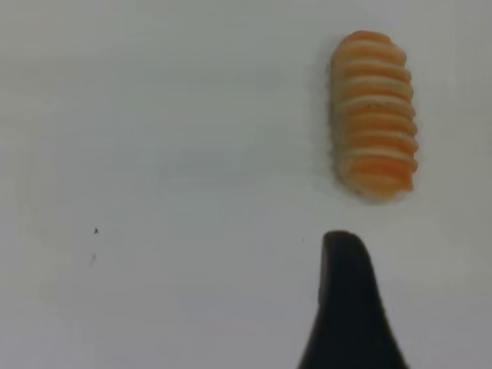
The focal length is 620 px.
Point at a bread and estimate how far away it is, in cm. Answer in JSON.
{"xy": [372, 112], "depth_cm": 47.6}
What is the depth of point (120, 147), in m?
0.498
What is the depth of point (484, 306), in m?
0.451
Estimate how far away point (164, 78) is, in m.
0.531
